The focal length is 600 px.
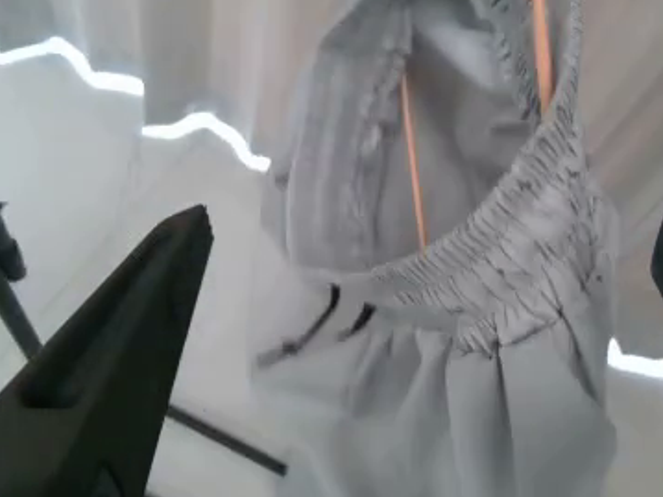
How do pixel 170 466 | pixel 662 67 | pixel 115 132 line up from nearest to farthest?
pixel 662 67, pixel 170 466, pixel 115 132

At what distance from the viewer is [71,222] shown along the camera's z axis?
1219mm

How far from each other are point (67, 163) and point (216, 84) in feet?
1.14

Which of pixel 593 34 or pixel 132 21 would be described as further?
pixel 132 21

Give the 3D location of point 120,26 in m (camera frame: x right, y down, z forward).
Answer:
(-0.418, -0.445, 1.234)

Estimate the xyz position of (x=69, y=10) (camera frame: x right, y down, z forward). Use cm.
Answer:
(-53.5, -49.0, 127.2)

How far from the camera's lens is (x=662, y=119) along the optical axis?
0.85m

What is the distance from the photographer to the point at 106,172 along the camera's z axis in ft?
4.23

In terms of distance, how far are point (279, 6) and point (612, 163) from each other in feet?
2.04

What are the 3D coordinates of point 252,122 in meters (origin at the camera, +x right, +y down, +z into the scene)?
(-0.166, -0.269, 1.299)

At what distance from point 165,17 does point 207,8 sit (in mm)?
100

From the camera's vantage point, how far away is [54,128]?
1318 mm

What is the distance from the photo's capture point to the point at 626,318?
1.23m

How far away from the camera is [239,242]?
1269 millimetres

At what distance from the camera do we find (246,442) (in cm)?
107.1

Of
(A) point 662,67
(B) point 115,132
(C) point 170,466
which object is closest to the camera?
(A) point 662,67

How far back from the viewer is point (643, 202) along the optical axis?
38.71 inches

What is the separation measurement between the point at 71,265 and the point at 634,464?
119.8 cm

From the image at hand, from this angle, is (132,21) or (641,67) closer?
(641,67)

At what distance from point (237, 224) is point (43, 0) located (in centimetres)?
60.8

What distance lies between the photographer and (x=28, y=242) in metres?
1.18

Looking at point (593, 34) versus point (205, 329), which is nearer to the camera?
point (593, 34)

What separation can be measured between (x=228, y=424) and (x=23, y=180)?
0.64m
